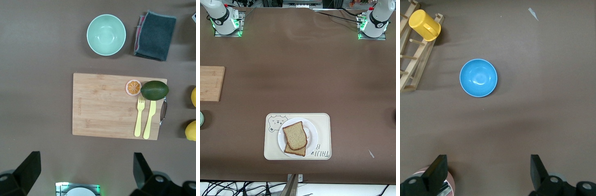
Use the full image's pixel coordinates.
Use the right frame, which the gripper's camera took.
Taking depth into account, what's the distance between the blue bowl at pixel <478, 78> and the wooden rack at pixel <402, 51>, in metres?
The distance is about 0.308 metres.
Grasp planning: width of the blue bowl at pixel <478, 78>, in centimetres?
About 13.7 centimetres across.
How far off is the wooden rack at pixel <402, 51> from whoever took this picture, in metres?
0.597 metres.
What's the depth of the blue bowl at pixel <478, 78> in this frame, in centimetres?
Looks like 59.8 centimetres.
